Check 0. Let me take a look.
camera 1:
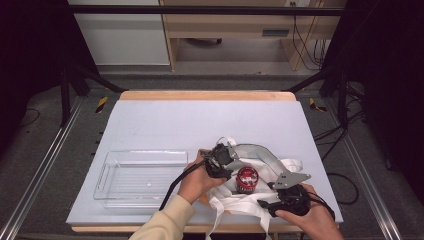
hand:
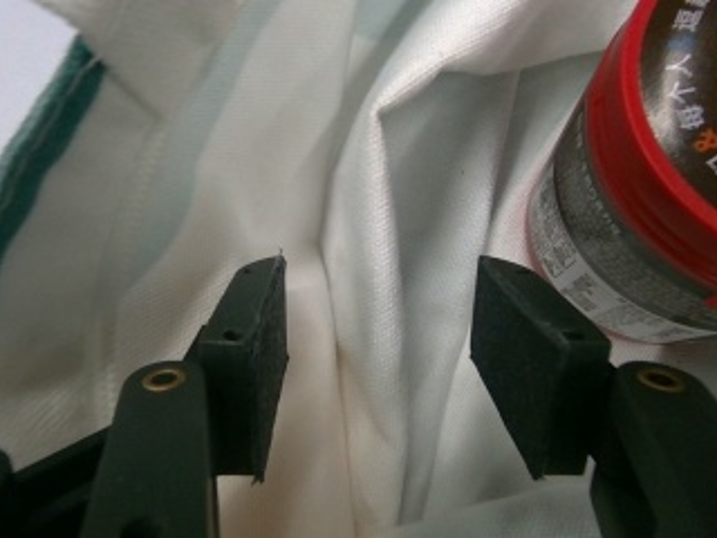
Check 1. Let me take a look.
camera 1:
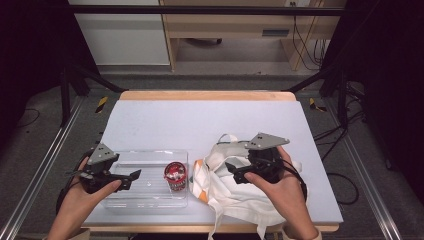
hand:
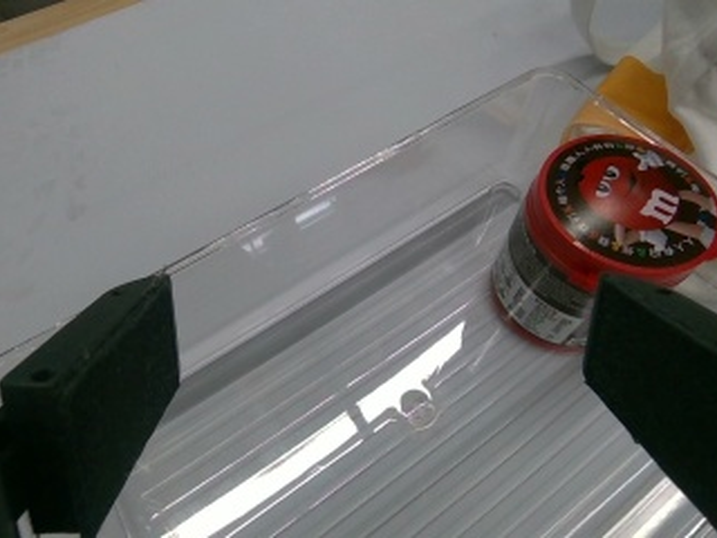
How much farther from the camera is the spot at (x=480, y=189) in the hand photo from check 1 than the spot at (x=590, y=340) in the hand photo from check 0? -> 209 mm
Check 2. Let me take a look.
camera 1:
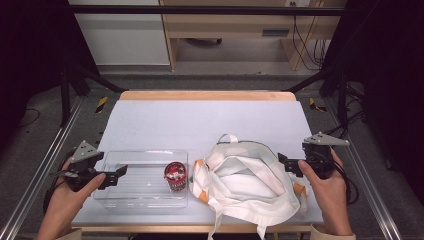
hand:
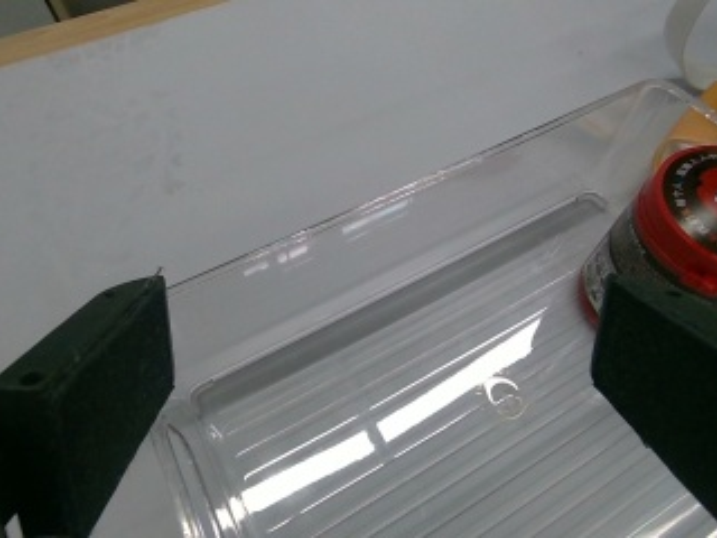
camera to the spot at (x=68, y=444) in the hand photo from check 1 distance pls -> 62 mm
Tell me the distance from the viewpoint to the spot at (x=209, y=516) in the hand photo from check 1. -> 193 mm
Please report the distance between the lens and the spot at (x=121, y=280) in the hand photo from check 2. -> 252 mm
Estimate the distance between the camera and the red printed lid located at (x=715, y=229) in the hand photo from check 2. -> 179 mm
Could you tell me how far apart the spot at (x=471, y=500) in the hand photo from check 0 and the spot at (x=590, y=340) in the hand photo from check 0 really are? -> 74 mm
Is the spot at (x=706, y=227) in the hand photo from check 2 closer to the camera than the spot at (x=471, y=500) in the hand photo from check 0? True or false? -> false
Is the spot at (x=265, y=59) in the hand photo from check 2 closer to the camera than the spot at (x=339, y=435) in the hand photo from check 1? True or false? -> false
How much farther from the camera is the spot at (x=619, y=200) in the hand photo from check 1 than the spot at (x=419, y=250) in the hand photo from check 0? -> 42 mm
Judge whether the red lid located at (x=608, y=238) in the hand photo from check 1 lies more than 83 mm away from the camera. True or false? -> true
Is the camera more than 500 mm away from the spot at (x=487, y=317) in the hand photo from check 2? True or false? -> false
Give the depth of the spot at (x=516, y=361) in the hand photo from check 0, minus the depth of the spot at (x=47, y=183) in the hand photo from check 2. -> -206 mm
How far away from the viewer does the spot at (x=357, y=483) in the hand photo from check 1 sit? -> 201 mm
